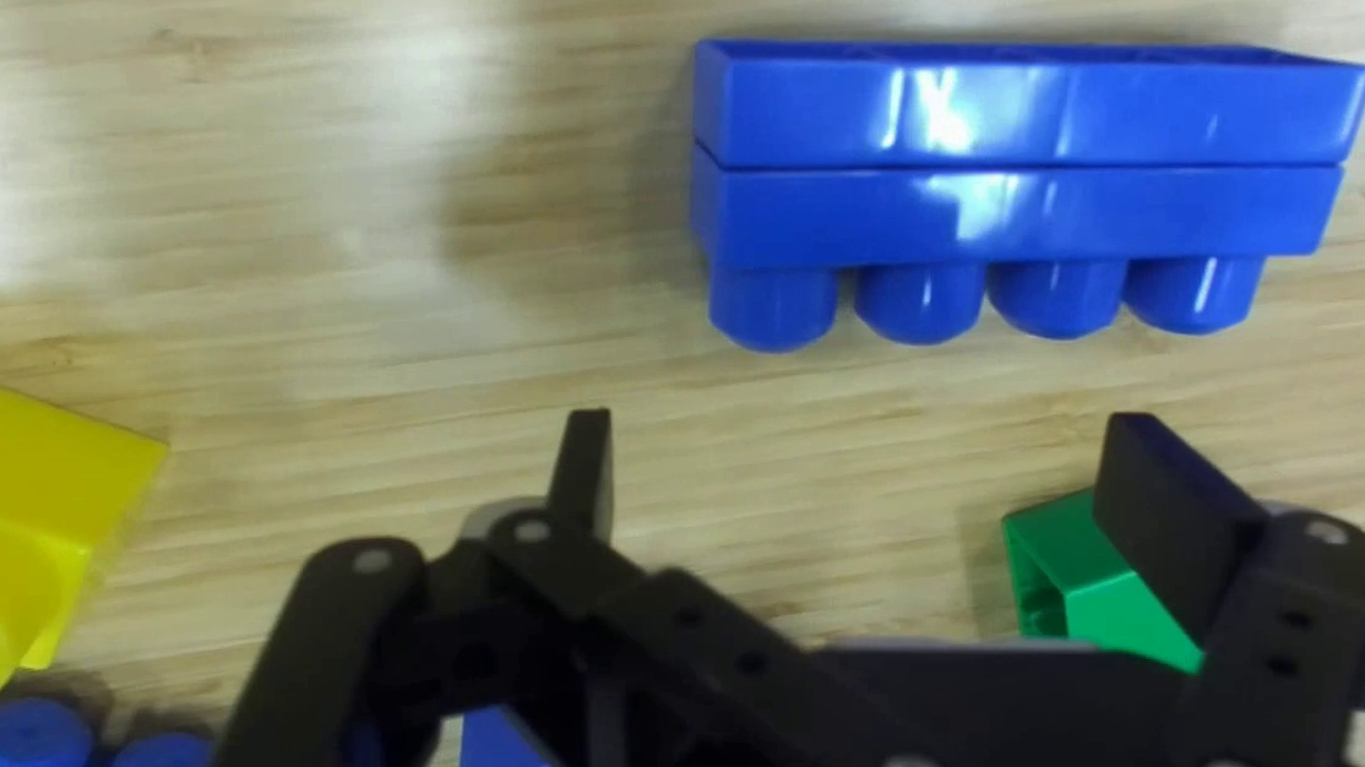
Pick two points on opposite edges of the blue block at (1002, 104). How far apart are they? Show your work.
Actual span ≈ 12.8 cm
Endpoints: (694, 104), (1364, 104)
Span in the image = 1364 - 694 = 670 px
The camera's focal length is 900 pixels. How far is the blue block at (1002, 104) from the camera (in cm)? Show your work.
Depth = focal length × actual span / span in the image = 900 × 12.8 / 670 = 17.2 cm
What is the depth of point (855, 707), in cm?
7.6
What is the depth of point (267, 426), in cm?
19.7
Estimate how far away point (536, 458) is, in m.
0.211
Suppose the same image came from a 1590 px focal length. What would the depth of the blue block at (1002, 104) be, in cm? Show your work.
Depth = focal length × actual span / span in the image = 1590 × 12.8 / 670 = 30.4 cm
